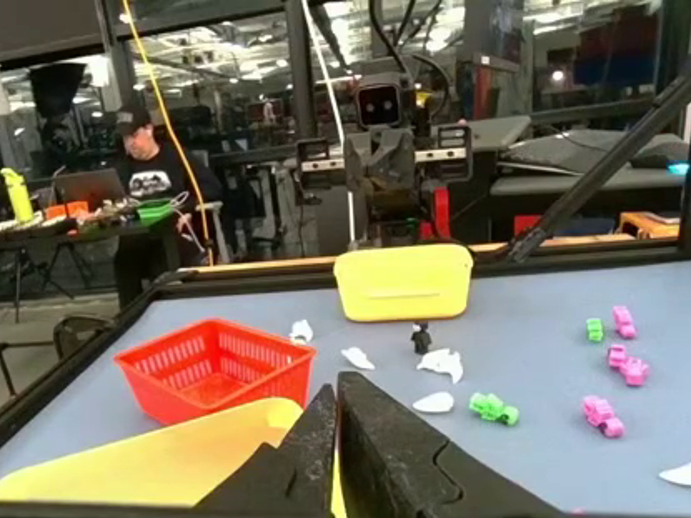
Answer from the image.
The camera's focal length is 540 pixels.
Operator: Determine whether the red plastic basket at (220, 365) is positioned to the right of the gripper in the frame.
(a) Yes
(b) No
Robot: b
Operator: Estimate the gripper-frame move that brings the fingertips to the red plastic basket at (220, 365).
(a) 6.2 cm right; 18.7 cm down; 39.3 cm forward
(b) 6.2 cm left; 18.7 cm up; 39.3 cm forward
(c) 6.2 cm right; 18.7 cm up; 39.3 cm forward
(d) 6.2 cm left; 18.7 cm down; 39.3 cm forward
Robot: d
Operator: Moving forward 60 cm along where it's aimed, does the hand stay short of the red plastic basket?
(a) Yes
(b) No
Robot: b
